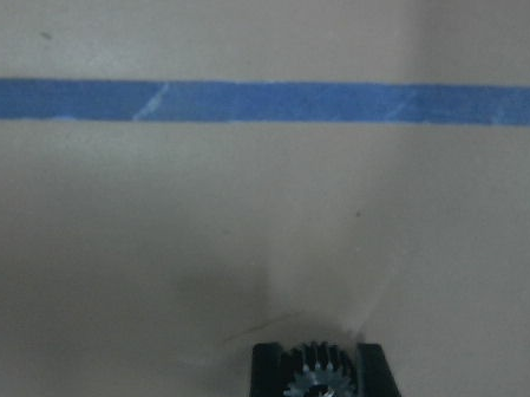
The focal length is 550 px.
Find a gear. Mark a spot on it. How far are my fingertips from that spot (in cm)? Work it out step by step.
Where the fingertips would meet: pixel (317, 378), depth ≈ 16.0 cm
Gear: pixel (320, 373), depth ≈ 14.0 cm
Forward = object depth - fingertip depth = 14.0 - 16.0 = -2.0 cm
Right of the fingertips ≈ -0.1 cm
Down from the fingertips ≈ -0.8 cm
Straight-line distance = sqrt(forward^2 + right^2 + down^2) = sqrt((-2.0)^2 + (-0.1)^2 + (-0.8)^2) = 2.2 cm
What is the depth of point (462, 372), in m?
0.160
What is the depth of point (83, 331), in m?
0.152
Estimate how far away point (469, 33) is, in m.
0.133
